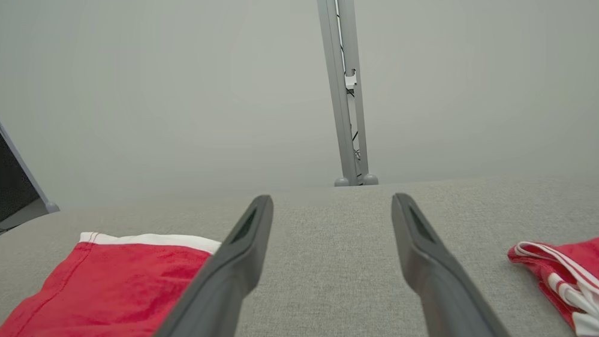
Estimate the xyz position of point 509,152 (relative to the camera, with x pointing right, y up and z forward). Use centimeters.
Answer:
(49.7, 4.0, 65.3)

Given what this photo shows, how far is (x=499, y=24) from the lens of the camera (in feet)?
1.87

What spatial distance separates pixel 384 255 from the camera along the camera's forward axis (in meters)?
0.30

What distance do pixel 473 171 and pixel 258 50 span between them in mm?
588

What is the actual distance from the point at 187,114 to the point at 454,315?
82.0cm

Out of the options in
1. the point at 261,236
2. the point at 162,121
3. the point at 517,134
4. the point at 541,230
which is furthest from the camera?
the point at 162,121

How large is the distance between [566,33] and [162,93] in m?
0.93

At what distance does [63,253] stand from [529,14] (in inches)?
35.71

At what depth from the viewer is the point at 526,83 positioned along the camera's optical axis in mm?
595

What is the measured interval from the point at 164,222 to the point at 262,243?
0.42 meters

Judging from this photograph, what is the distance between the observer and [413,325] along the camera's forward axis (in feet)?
0.72

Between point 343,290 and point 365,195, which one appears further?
point 365,195

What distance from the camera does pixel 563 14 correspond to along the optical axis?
0.54 m

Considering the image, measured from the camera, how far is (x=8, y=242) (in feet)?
1.71

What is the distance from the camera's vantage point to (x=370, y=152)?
0.73 meters

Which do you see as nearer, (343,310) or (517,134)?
(343,310)

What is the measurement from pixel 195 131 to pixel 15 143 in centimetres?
60.8

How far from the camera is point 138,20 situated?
2.402ft

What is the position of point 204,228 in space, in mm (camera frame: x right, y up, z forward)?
(-130, -82, 419)

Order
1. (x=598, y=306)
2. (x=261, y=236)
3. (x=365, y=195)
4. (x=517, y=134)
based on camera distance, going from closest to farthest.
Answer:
(x=261, y=236), (x=598, y=306), (x=365, y=195), (x=517, y=134)

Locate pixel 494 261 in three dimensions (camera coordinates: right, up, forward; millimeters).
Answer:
(184, -88, 260)

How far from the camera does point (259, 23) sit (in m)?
0.68

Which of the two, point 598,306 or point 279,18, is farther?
point 279,18
